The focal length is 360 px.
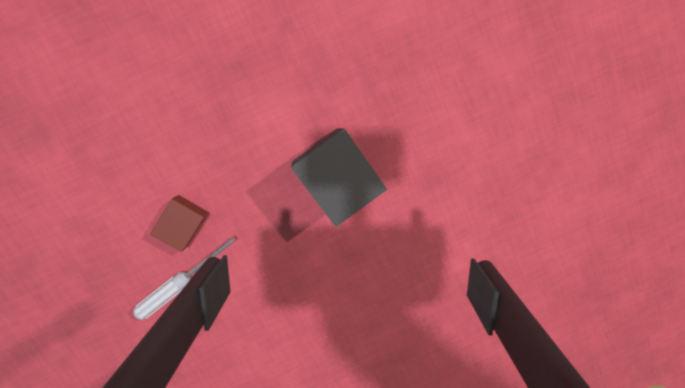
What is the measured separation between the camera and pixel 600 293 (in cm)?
38.2

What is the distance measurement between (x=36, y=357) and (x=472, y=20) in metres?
0.493

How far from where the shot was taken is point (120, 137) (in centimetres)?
30.3

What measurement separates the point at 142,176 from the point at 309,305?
0.189 m

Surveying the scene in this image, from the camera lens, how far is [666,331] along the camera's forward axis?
15.77 inches

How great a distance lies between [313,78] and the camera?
312 millimetres

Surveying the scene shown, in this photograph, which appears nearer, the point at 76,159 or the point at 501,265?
the point at 76,159

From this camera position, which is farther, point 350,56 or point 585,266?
point 585,266

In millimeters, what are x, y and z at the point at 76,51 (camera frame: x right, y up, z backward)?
(-212, 113, -288)

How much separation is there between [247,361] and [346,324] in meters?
0.102

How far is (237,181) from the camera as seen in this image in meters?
0.320

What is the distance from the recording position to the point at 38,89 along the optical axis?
29.0 cm

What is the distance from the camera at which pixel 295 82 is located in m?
0.311

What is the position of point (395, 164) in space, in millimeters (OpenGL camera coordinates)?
(49, 27, -333)

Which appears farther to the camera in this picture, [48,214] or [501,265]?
[501,265]

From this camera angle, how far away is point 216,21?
0.296 metres

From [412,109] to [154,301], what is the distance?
0.283 metres
